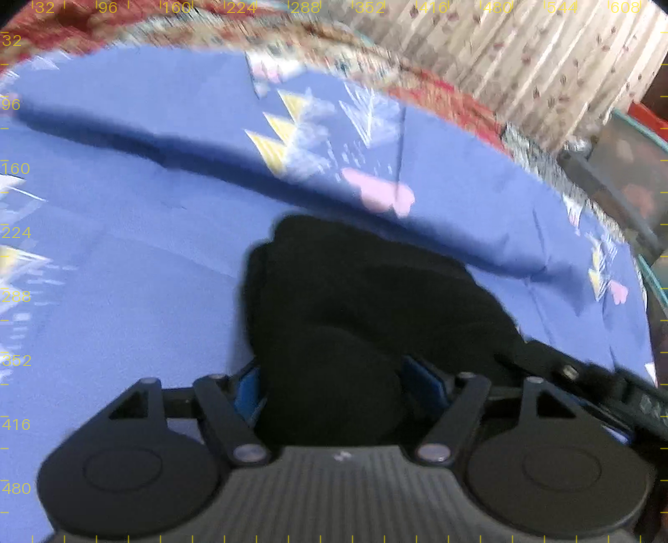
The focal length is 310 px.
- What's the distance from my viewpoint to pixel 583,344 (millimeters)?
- 314 mm.
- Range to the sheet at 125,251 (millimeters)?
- 156 mm.
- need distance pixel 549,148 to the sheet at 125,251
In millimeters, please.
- 1172 mm.
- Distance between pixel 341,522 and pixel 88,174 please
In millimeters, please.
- 274 mm.
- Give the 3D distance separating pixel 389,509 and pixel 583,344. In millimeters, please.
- 415 mm.
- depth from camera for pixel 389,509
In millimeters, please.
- 44 mm.
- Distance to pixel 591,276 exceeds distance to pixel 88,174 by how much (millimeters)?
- 188 mm.
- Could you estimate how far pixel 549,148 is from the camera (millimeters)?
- 818 mm.
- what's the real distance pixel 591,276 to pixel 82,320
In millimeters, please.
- 575 mm.
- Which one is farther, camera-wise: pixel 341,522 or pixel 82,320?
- Pixel 82,320.
